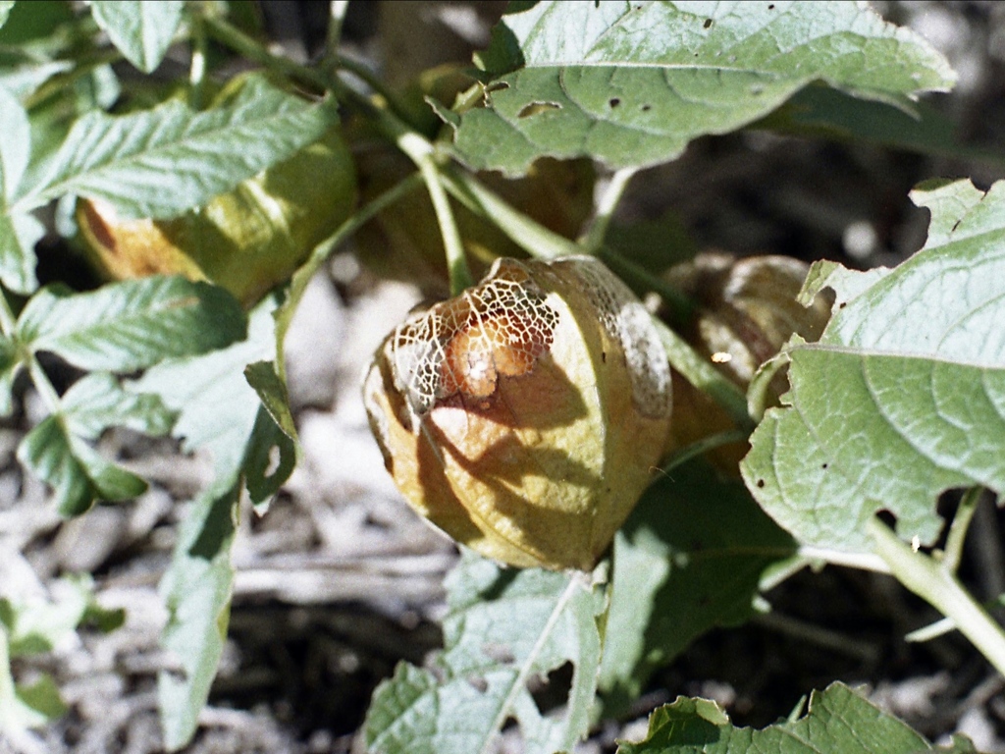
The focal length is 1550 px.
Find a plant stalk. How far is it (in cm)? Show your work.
Position in the image: (325, 253)
Edges: (277, 372), (413, 173)
Size in the image = √((413 − 277)² + (372 − 173)²) = 241 px
Real size ≈ 3.1 cm
Depth = focal length × real size / size in the image = 1550 × 3.1 / 241 = 19.9 cm
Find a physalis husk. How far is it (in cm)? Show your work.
Position in the image: (527, 410)
Edges: (460, 540), (599, 262)
Size in the image = √((599 − 460)² + (540 − 262)²) = 311 px
Real size ≈ 3.7 cm
Depth = focal length × real size / size in the image = 1550 × 3.7 / 311 = 18.4 cm
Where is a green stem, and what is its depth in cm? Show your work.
Position in the image: (503, 219)
Edges: (210, 18), (753, 424)
Size in the image = √((753 − 210)² + (424 − 18)²) = 678 px
Real size ≈ 9.2 cm
Depth = focal length × real size / size in the image = 1550 × 9.2 / 678 = 21.0 cm
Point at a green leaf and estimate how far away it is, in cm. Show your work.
Position in the image: (212, 512)
Edges: (176, 748), (266, 298)
Size in the image = √((266 − 176)² + (748 − 298)²) = 459 px
Real size ≈ 6.1 cm
Depth = focal length × real size / size in the image = 1550 × 6.1 / 459 = 20.6 cm
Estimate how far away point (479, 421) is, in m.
0.179
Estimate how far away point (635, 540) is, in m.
0.226
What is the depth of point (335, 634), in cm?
24.3
